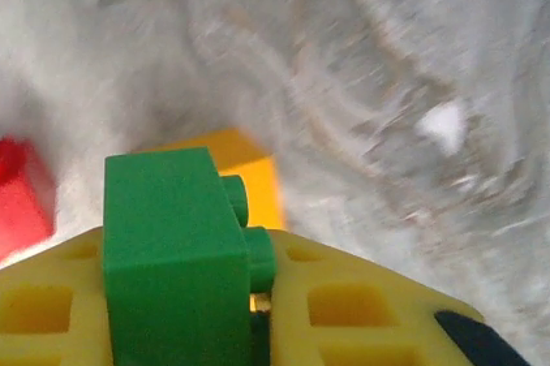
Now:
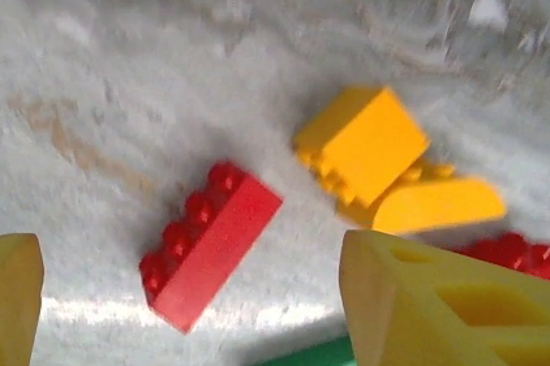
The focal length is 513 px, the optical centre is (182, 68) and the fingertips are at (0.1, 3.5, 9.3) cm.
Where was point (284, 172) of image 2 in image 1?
[96, 194]
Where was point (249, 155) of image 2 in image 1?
[60, 149]
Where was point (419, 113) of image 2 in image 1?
[299, 202]
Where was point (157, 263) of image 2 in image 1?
out of view
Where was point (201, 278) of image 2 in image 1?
out of view
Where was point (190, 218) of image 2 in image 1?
out of view
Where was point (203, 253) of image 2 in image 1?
out of view
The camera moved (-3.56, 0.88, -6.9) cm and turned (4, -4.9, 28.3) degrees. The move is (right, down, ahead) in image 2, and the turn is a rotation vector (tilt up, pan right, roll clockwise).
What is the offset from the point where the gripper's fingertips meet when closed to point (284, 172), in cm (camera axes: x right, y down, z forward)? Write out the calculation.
In image 1: (96, 194)
Lens distortion: small
Without the rotation = (96, 194) rotated by (-4, 4.9, -28.3) degrees = (217, 246)
Shift in y = 246 − 172 = 74 px
Pixels from centre = 246 − 68 = 178 px
Depth = (focal length × move down − pixels from centre × move ahead) / shift = (513 × 0.88 − 178 × (-6.9)) / 74 = (451.44 − (-1228.2)) / 74 = 1679.64 / 74 = 22.7 cm
Right of the camera = (x − centre x) × depth / focal length = (284 − 182) × 22.7 / 513 = 4.5 cm
Down from the camera = (y − centre y) × depth / focal length = (172 − 68) × 22.7 / 513 = 4.6 cm
From the fingertips = (right, down, depth) − fingertips = (4.5, 4.6, 22.7) − (0.1, 3.5, 9.3) = (4.4, 1.1, 13.4) cm
If I closed now, would that point be between the fingertips? no
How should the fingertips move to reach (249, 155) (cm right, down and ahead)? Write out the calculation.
In image 1: (60, 149)
Lens distortion: small
Without the rotation = (60, 149) rotated by (-4, 4.9, -28.3) degrees = (164, 222)
Shift in x = 164 − 249 = -85 px
Pixels from centre = 164 − 182 = -18 px
Depth = (focal length × move right − pixels from centre × move ahead) / shift = (513 × (-3.56) − (-18) × (-6.9)) / (-85) = (-1826.28 − 124.2) / (-85) = -1950.48 / (-85) = 22.9 cm
Right of the camera = (x − centre x) × depth / focal length = (249 − 182) × 22.9 / 513 = 3.0 cm
Down from the camera = (y − centre y) × depth / focal length = (155 − 68) × 22.9 / 513 = 3.9 cm
From the fingertips = (right, down, depth) − fingertips = (3.0, 3.9, 22.9) − (0.1, 3.5, 9.3) = (2.9, 0.4, 13.6) cm
If I closed now, would that point be between the fingertips? no
